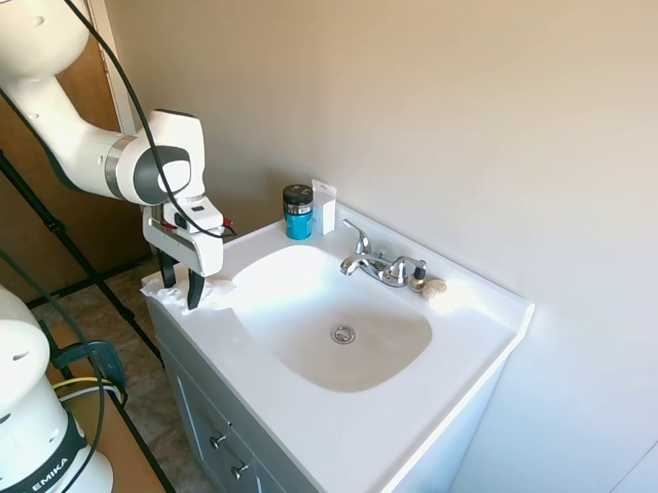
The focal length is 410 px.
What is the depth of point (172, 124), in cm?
60.2
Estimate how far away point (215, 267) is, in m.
0.68
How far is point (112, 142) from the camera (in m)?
0.56
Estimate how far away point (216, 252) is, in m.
0.68
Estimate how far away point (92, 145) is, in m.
0.56
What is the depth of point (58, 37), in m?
0.38
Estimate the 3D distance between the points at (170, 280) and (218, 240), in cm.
18.8
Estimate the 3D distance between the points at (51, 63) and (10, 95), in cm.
12.2
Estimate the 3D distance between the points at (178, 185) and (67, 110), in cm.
16.6
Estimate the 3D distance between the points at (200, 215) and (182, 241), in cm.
7.2
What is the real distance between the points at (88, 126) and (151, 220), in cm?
20.8
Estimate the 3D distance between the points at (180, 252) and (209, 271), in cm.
7.2
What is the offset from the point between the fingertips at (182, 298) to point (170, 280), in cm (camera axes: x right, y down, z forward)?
-2.8, -3.3, 1.2
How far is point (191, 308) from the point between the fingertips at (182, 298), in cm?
4.9
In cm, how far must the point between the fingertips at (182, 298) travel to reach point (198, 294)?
6.2
